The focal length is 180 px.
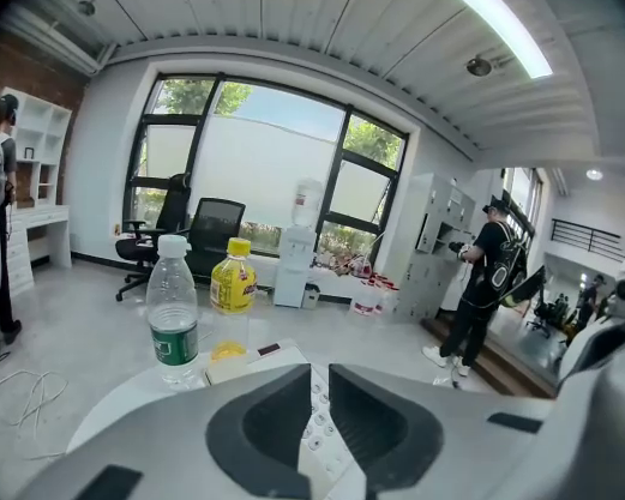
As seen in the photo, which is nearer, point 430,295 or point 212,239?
point 212,239

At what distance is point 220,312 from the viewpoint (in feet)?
0.766

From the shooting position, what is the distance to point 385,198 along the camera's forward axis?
2.481 m

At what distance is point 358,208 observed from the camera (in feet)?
8.048

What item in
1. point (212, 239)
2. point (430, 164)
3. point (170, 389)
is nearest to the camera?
point (170, 389)

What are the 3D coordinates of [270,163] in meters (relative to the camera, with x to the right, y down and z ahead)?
(-0.519, -1.078, 2.159)

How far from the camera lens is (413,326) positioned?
79.59 inches

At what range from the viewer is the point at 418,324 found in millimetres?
2101

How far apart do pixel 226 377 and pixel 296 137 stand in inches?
99.99

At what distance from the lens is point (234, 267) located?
0.235 metres

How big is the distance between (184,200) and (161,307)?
1.780m

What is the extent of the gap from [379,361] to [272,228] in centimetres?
192.5

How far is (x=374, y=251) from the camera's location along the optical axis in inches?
100.14

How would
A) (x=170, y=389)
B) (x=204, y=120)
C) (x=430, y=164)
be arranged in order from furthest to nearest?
(x=430, y=164)
(x=204, y=120)
(x=170, y=389)

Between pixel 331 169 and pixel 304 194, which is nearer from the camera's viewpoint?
pixel 304 194

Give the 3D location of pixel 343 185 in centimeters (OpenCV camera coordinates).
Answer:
(40.8, -86.9, 236.0)

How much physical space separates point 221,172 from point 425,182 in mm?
2421

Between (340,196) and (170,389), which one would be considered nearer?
(170,389)

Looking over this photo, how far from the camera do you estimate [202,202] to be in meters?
1.682

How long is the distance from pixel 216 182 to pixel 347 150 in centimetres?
169.5

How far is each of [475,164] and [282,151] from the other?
3.092 m

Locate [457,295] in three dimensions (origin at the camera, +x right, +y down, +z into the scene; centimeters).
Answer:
(212.8, 61.5, 214.9)

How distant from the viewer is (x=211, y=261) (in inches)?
58.10
